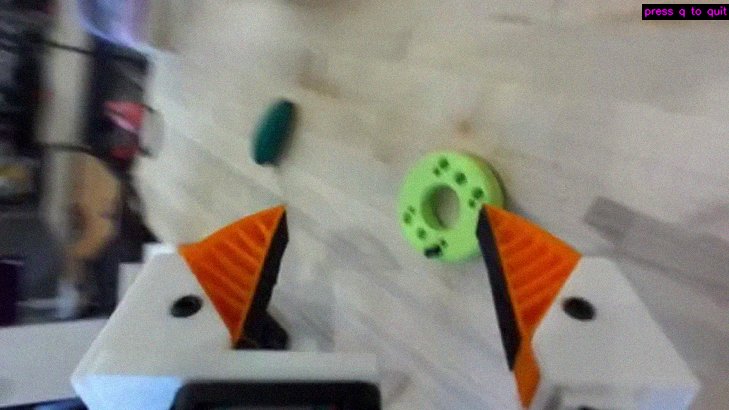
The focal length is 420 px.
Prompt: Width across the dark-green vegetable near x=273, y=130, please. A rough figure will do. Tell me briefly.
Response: A grasp on the dark-green vegetable near x=273, y=130 requires a jaw opening of about 42 mm.

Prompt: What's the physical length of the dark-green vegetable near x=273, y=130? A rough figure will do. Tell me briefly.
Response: The physical length of the dark-green vegetable near x=273, y=130 comes to roughly 84 mm.

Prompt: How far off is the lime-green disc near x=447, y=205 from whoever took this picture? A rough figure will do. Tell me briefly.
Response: The estimated depth of the lime-green disc near x=447, y=205 from the camera is 346 mm.

